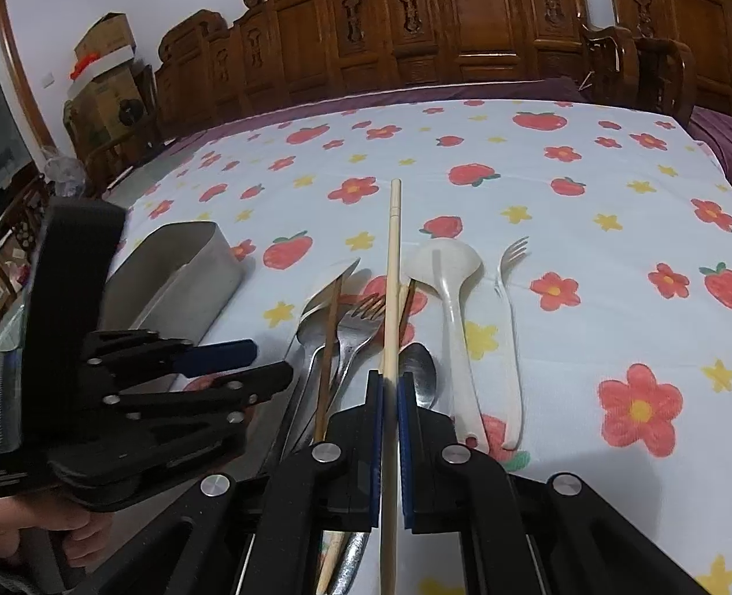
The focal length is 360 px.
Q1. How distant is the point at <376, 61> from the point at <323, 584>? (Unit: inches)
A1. Estimated: 54.2 inches.

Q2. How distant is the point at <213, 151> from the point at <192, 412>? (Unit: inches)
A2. Estimated: 28.6 inches.

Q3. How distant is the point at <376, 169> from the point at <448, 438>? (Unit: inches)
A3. Estimated: 14.3 inches.

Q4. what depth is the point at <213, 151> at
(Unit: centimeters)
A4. About 69.8 centimeters.

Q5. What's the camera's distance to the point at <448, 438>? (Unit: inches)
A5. 3.5 inches.

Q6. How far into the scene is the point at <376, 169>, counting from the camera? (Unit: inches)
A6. The point at <376, 169> sits about 15.7 inches away.

